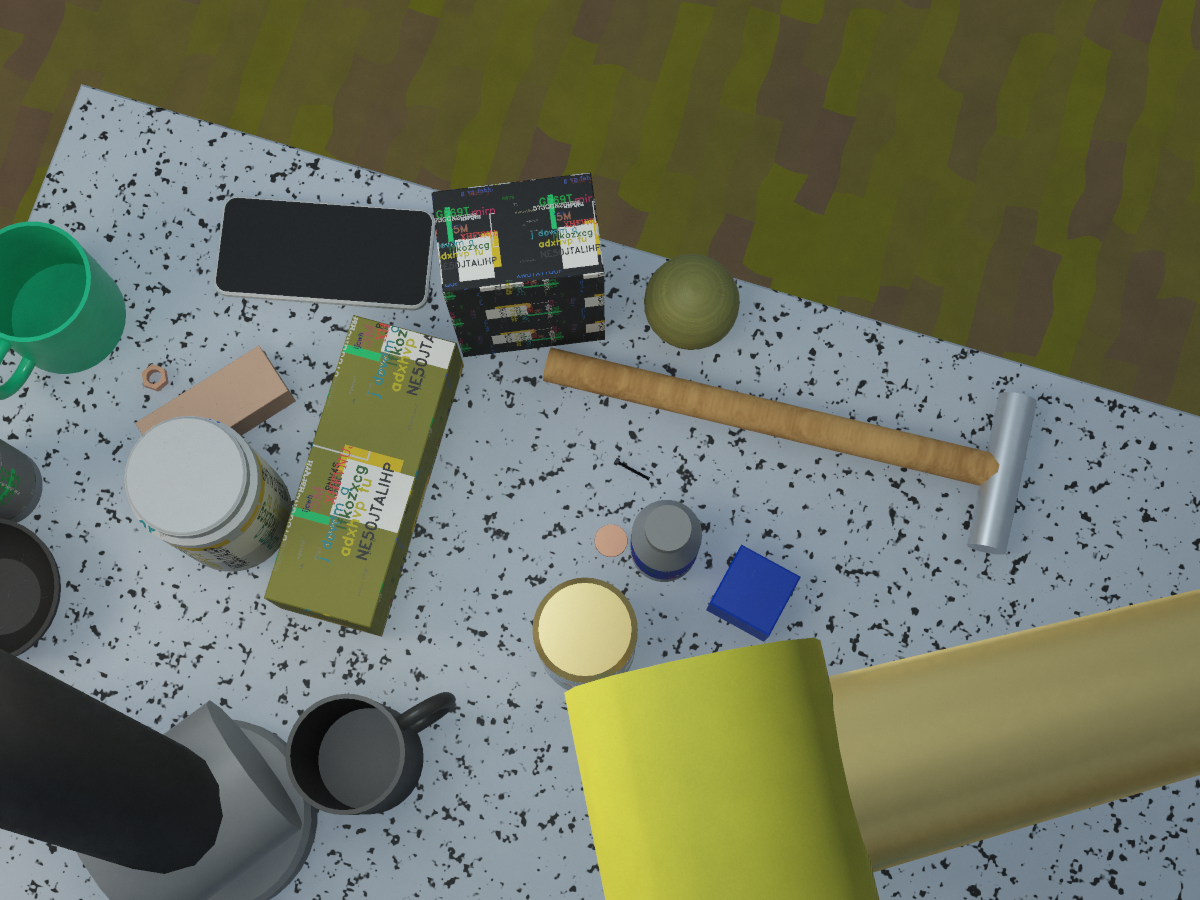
how far away is the jar at 207,493 from the camera in this shot
110.7 centimeters

camera to point 628,718 distance pls
60.4 centimeters

camera to the box at 366,476 distance pls
119.7 centimeters

need distance the mug at 359,752 to the cube at 753,593
28.9 centimeters

Quick one: depth of the cube at 753,593?
120.0 centimeters

Please report the distance between the lens and the mug at 359,752.
122.2 centimeters

Let me know the depth of point 362,809.
110.6 centimeters

distance camera point 1015,423
124.1 centimeters

